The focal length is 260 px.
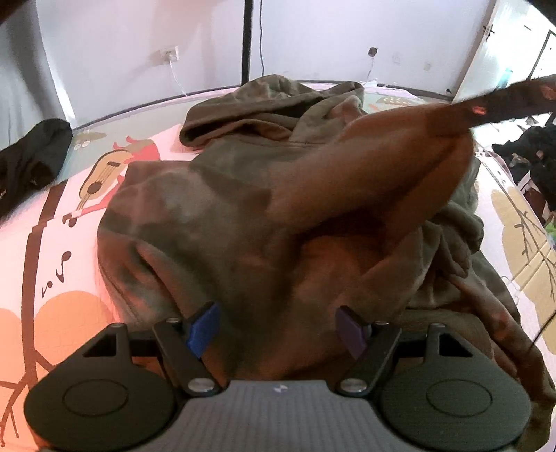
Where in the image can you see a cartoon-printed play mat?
(52, 250)

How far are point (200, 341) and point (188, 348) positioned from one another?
0.029 m

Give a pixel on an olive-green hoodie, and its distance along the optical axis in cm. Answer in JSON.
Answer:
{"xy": [222, 215], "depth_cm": 23.6}

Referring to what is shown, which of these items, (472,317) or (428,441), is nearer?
(428,441)

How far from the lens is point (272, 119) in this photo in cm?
33.0

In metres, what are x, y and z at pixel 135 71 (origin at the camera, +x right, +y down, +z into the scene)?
(-0.698, -0.839, 0.915)

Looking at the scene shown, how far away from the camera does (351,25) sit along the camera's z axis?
3.633ft

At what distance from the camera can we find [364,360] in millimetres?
67

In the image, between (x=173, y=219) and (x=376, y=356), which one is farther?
(x=173, y=219)

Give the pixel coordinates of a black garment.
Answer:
(31, 156)

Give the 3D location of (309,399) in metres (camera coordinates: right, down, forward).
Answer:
(0.007, 0.035, 0.052)

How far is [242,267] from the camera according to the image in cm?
20.2

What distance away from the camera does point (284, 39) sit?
110.1 cm

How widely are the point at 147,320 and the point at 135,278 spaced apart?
3.7cm

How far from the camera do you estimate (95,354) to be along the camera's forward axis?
6.7 centimetres

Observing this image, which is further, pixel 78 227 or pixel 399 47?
pixel 399 47

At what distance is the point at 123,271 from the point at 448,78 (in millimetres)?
2719

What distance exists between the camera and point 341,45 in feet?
4.015

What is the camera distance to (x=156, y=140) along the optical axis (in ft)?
1.152

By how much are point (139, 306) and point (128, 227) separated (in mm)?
91
